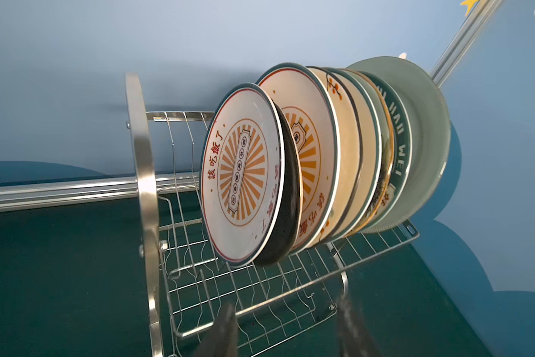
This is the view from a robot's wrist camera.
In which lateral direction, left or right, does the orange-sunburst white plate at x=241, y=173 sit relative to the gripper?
left
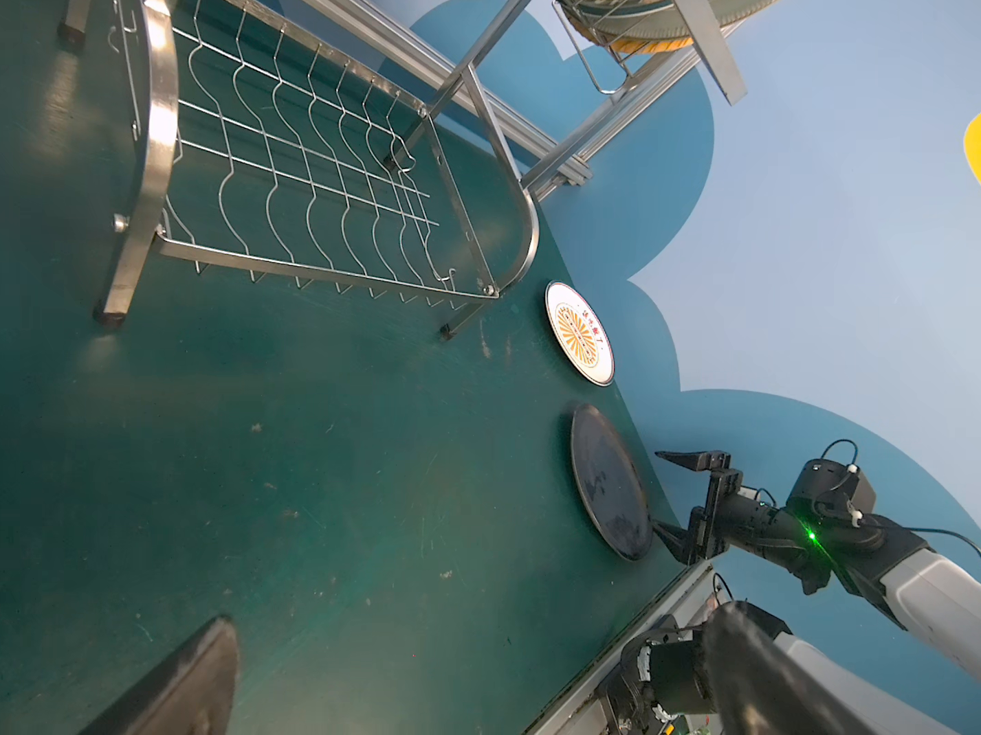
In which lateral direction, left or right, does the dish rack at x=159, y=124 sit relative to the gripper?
left
